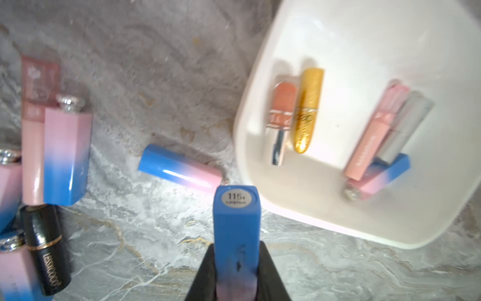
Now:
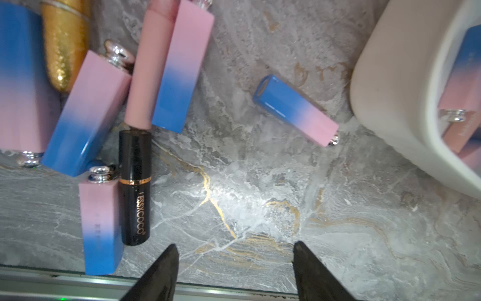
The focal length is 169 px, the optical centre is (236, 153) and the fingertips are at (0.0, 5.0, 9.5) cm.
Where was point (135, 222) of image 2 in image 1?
[47, 277]
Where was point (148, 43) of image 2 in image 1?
[28, 142]
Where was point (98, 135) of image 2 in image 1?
[3, 213]
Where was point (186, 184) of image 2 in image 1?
[100, 235]
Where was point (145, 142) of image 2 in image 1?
[44, 214]
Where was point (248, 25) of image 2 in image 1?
[127, 105]
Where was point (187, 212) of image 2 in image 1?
[106, 257]
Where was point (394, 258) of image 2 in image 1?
[329, 272]
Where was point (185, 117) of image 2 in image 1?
[76, 190]
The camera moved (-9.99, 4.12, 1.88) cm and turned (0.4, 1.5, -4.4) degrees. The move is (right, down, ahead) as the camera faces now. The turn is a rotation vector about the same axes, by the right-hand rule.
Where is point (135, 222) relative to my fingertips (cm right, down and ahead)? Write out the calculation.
Same point in image 1: (47, 277)
Lens distortion: small
With the camera's turn undone = (47, 277) rotated by (-0.4, -1.5, 4.4) degrees = (26, 267)
Parallax in x = 26 − 135 = -109 px
Pixels from centre = 26 − 236 = -210 px
Depth = (focal length × move right − pixels from centre × move ahead) / parallax = (169 × (-9.99) − (-210) × 1.88) / (-109) = (-1688.31 − (-394.8)) / (-109) = -1293.51 / (-109) = 11.9 cm
Right of the camera ≈ -7.1 cm
Down from the camera ≈ 4.5 cm
From the fingertips = (right, down, depth) − fingertips = (-7.1, 4.5, 11.9) − (0.0, 5.0, 9.5) = (-7.1, -0.5, 2.4) cm
Would the fingertips close on that exact spot? no
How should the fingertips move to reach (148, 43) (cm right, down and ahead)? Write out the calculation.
Same point in image 1: (28, 142)
Lens distortion: small
With the camera's turn undone = (28, 142) rotated by (-0.4, -1.5, 4.4) degrees = (18, 126)
Parallax in x = 18 − 148 = -130 px
Pixels from centre = 18 − 236 = -218 px
Depth = (focal length × move right − pixels from centre × move ahead) / parallax = (169 × (-9.99) − (-218) × 1.88) / (-130) = (-1688.31 − (-409.84)) / (-130) = -1278.47 / (-130) = 9.8 cm
Right of the camera ≈ -5.1 cm
Down from the camera ≈ -6.0 cm
From the fingertips = (right, down, depth) − fingertips = (-5.1, -6.0, 9.8) − (0.0, 5.0, 9.5) = (-5.1, -11.0, 0.3) cm
Would the fingertips close on that exact spot? no
